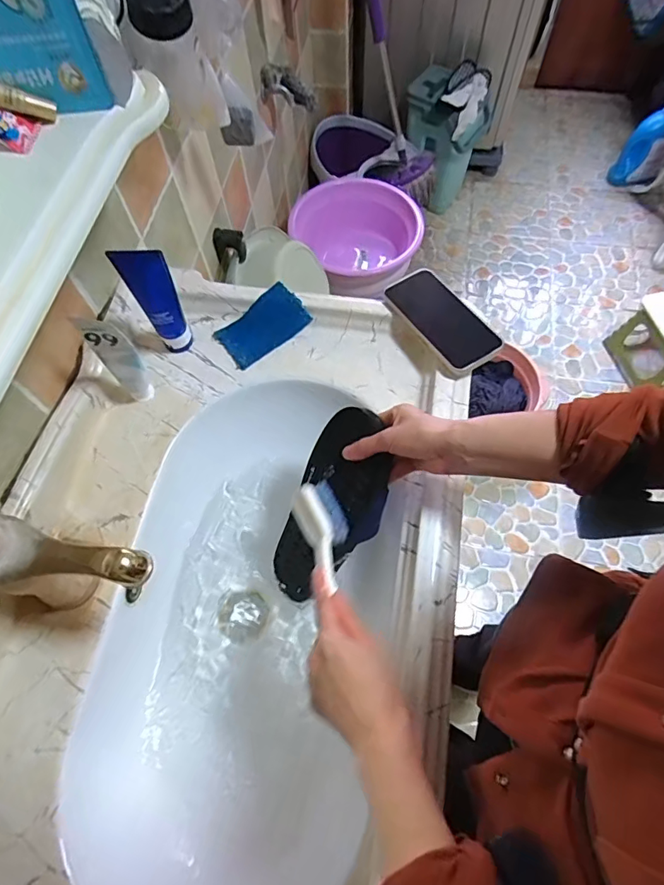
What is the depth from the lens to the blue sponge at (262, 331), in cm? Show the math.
Edge pixels: (229, 356), (299, 298)
Actual size parallel to the image plane ~ 12.0 cm
Size in the image = sqrt((299 - 229)**2 + (356 - 298)**2) = 91 px
Focal length ~ 490 px
Depth = focal length * actual size / size in the image = 490 * 12.0 / 91 = 64.6 cm
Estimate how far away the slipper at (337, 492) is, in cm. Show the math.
Edge pixels: (369, 410), (299, 603)
Actual size parallel to the image plane ~ 23.8 cm
Size in the image = sqrt((369 - 299)**2 + (603 - 410)**2) = 205 px
Depth = focal length * actual size / size in the image = 490 * 23.8 / 205 = 56.9 cm
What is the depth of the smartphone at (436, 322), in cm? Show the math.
Edge pixels: (400, 279), (484, 363)
Actual size parallel to the image plane ~ 14.9 cm
Size in the image = sqrt((484 - 400)**2 + (363 - 279)**2) = 119 px
Depth = focal length * actual size / size in the image = 490 * 14.9 / 119 = 61.4 cm
